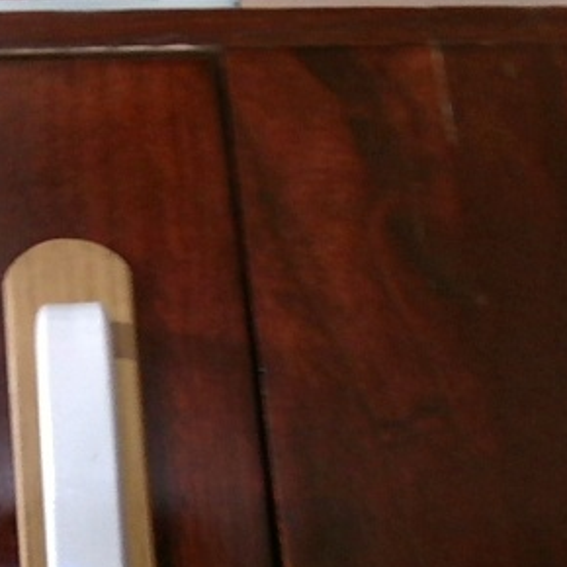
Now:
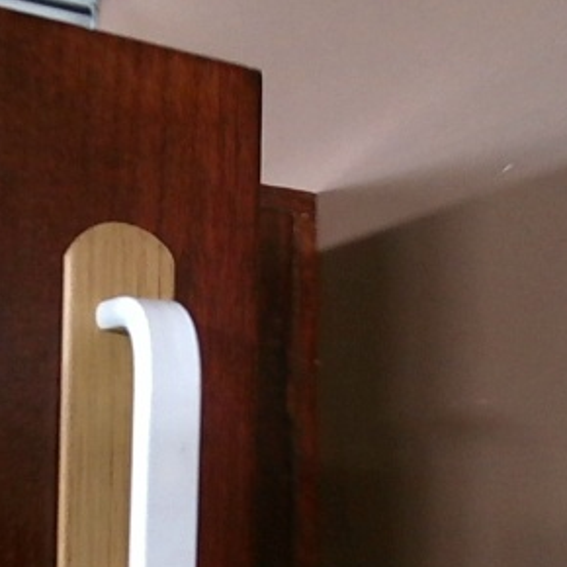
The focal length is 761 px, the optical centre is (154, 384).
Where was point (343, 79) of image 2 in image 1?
out of view
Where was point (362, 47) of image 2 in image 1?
out of view
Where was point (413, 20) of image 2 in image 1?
out of view
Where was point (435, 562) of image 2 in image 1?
out of view
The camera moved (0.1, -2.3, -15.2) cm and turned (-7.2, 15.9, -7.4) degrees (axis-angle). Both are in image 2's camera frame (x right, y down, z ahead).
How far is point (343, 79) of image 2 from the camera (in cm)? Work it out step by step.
In image 1: out of view, so can't triangulate
Depth by eye: about 35.3 cm
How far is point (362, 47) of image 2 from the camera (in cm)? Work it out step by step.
In image 1: out of view, so can't triangulate
Depth by eye: about 33.9 cm
